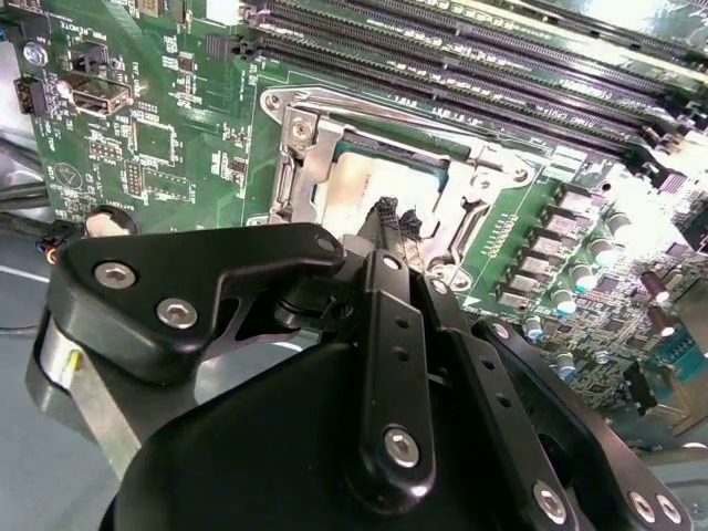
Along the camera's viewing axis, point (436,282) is 13 cm out.
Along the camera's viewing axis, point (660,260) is 18 cm out.
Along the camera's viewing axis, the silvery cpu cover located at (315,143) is 16 cm out.
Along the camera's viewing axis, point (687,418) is 20 cm out.
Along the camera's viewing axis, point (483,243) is 18 cm out.
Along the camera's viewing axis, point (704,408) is 19 cm out.
